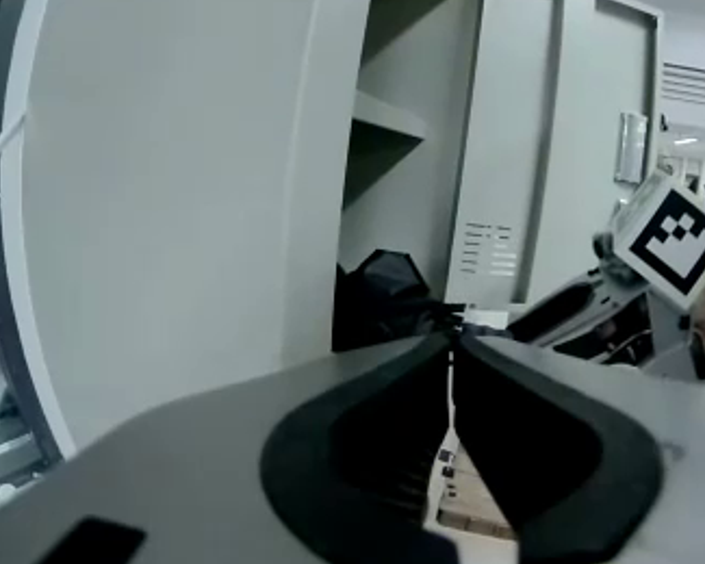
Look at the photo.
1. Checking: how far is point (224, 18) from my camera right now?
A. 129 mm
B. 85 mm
B.
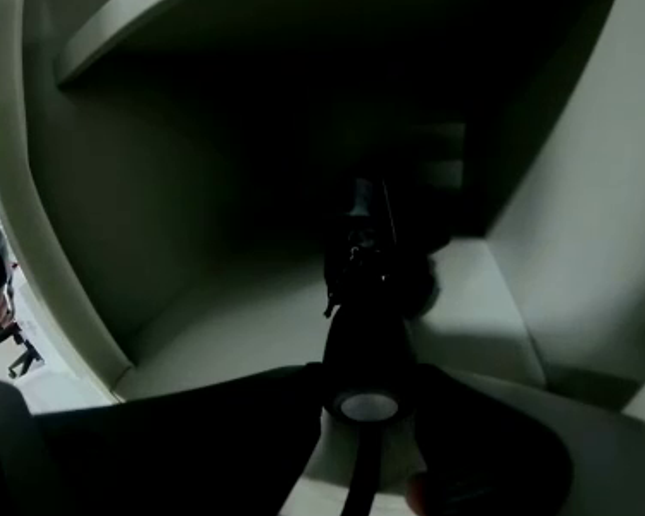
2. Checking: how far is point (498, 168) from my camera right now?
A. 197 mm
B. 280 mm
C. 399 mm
A.
